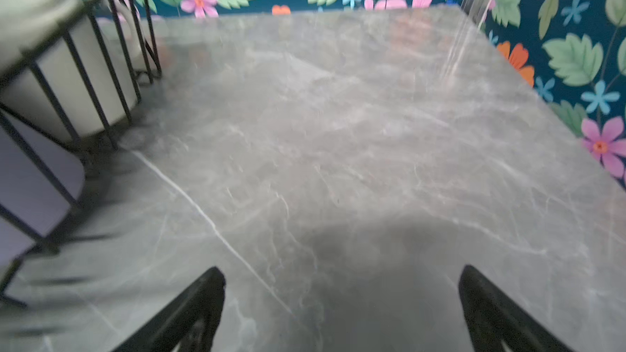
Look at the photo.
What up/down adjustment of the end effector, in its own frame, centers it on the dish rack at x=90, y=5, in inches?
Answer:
The gripper should go 3.7 in up.
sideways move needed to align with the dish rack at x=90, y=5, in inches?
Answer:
About 5.5 in to the left, I think.
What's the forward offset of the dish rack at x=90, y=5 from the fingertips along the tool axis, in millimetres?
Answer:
That'd be 89 mm.
